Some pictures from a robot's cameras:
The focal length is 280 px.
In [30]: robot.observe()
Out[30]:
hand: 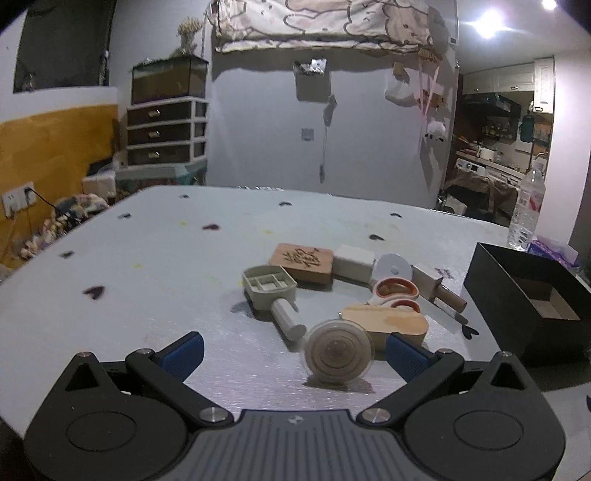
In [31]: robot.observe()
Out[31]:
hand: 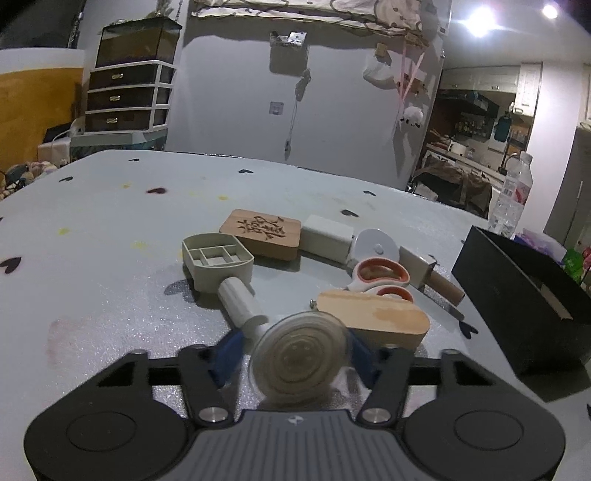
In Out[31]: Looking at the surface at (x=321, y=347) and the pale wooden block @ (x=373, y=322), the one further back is the pale wooden block @ (x=373, y=322).
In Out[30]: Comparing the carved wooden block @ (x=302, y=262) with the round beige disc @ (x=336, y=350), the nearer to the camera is the round beige disc.
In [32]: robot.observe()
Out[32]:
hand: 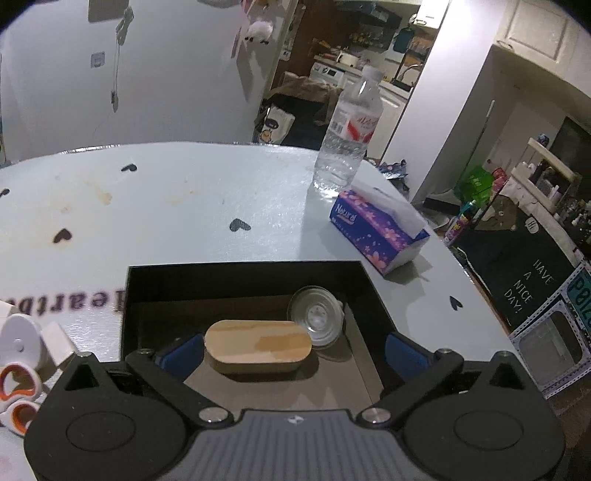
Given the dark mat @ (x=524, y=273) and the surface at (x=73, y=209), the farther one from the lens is the dark mat @ (x=524, y=273).
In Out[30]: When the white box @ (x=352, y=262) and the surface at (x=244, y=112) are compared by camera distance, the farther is the surface at (x=244, y=112).
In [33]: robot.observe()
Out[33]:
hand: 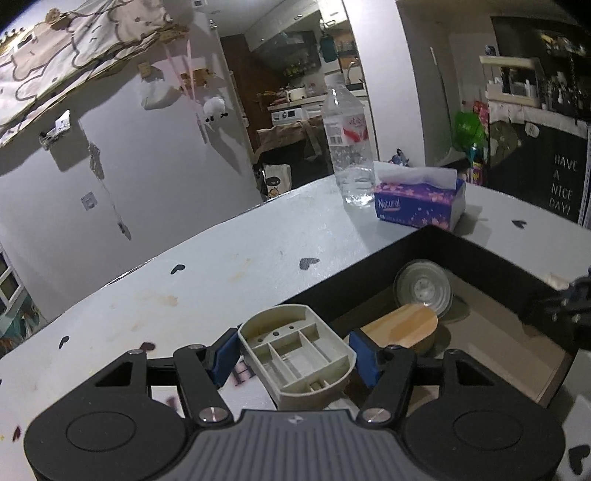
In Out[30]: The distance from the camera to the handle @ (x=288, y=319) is 245 millimeters.
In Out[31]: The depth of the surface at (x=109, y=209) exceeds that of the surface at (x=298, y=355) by 156 millimeters.
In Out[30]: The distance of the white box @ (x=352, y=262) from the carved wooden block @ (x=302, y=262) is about 61 millimeters.
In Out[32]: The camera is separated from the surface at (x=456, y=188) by 1516 millimeters.
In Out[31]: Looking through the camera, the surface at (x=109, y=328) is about 146 millimeters away.
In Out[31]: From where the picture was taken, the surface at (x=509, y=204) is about 460 millimeters away.
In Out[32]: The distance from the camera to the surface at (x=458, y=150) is 1332 millimeters.
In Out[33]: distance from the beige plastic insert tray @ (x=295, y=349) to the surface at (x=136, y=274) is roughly 429 millimeters
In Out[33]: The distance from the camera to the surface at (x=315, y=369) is 124 millimeters.
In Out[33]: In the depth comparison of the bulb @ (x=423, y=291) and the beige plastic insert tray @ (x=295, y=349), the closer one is the beige plastic insert tray.
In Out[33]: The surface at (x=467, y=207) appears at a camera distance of 366 millimeters.
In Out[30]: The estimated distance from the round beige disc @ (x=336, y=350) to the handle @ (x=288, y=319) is 62 millimeters.
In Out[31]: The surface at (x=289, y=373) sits 122 millimeters from the camera.
